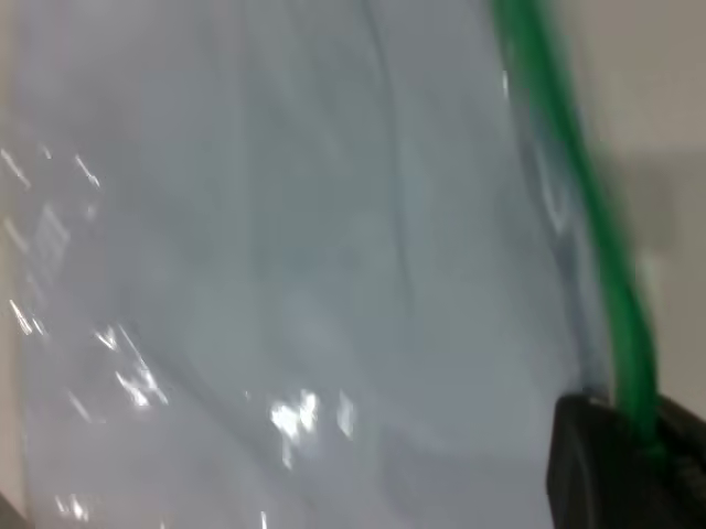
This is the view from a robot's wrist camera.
range to point column 213, row 142 ... 21.7 cm
3D distance between point column 320, row 65 and point column 349, row 351 ... 8.9 cm
sensor-to-point column 349, row 351 distance ... 21.5 cm
point column 103, row 78 z distance from camera ... 22.4 cm
lens-to-point column 98, row 489 distance ... 24.4 cm
farther item, point column 610, row 465 vs point column 320, row 65 ... point column 320, row 65
